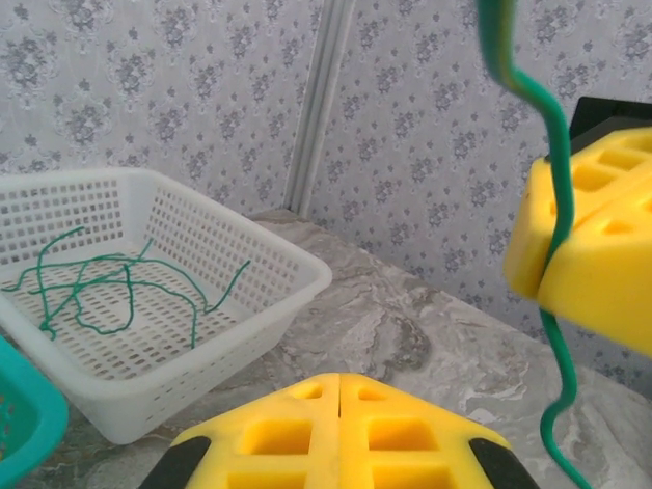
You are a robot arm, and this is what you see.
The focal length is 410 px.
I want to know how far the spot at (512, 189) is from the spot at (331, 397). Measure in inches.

Roughly 25.7 in

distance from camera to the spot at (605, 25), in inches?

Roughly 21.0 in

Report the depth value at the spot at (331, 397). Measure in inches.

Roughly 3.0 in

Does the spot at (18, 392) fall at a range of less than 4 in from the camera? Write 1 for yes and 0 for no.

0

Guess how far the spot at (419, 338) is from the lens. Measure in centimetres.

Roughly 54.0 cm

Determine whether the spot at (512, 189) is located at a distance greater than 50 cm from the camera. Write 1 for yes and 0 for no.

1

